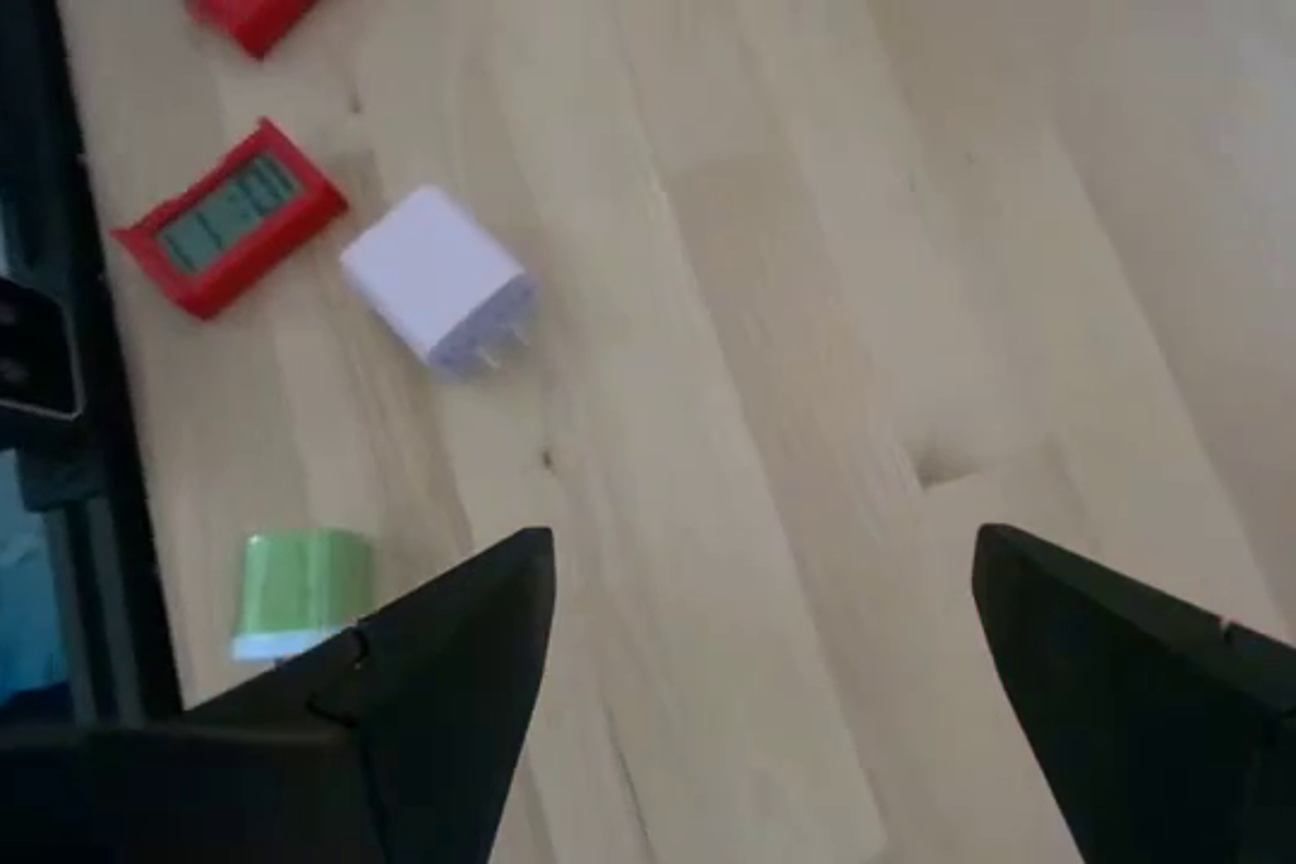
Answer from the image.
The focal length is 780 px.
Question: The gripper is over the pale pink block near (x=438, y=277) and must go to the screen. Which way across the image should it move, right or left?
A) left
B) right
Answer: A

Question: If the wrist camera were rolled a half turn about its viewing axis before the shot, which side of the screen would the pale pink block near (x=438, y=277) appear on, right or left?
A) left
B) right
Answer: A

